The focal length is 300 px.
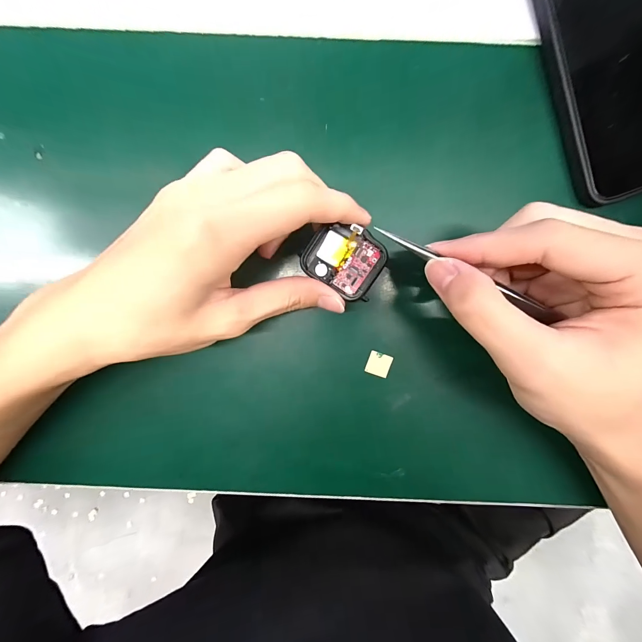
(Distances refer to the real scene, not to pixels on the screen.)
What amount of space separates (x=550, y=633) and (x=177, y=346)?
170.2 centimetres

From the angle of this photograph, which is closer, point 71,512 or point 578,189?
point 578,189

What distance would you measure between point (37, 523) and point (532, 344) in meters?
1.553

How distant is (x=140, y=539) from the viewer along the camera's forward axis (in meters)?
1.002

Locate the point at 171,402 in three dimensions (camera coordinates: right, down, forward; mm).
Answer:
(-108, 59, 214)

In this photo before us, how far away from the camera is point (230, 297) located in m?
0.154

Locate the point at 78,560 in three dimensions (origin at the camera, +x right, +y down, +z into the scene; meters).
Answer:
(-0.834, 0.823, 1.019)

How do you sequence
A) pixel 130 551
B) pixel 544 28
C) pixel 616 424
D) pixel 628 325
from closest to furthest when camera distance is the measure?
pixel 628 325 → pixel 616 424 → pixel 544 28 → pixel 130 551

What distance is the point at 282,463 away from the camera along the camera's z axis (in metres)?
0.209

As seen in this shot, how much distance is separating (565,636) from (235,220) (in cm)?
174.0

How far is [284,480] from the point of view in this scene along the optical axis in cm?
20.8

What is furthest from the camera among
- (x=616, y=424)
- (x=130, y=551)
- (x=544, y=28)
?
(x=130, y=551)

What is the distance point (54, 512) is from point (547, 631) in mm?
1809

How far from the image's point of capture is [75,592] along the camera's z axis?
1.051 m

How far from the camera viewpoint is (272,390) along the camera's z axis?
0.688 feet

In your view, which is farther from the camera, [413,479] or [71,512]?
[71,512]

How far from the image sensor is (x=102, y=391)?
7.90 inches

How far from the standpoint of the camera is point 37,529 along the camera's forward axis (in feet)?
3.359

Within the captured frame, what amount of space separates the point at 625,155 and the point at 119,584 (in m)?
1.542

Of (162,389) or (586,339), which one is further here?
(162,389)

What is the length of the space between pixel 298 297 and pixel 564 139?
0.191 m

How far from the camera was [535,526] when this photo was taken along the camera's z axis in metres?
0.402

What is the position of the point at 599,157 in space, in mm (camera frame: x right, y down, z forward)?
(202, -118, 215)
